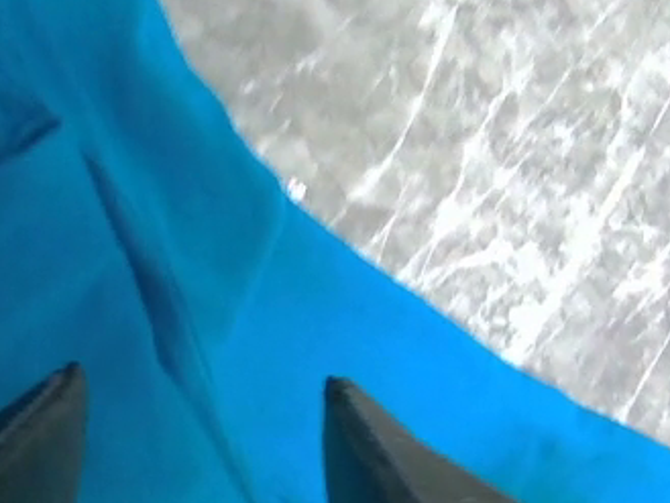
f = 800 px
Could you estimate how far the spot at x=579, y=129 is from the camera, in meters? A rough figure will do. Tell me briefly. Measured from the camera, the spot at x=579, y=129 is 0.31 m away.
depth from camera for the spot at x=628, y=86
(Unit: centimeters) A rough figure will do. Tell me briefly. The camera sees the spot at x=628, y=86 at a depth of 32 cm.
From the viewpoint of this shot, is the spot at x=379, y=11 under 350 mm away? yep
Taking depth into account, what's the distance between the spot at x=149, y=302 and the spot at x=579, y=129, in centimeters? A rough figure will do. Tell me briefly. The Euclidean distance from the spot at x=149, y=302 to the spot at x=579, y=129 measures 18 cm.
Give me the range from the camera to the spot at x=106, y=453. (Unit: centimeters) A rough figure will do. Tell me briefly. The distance between the lens and the spot at x=106, y=453 is 20 cm.
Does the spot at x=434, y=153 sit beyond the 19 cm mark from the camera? yep
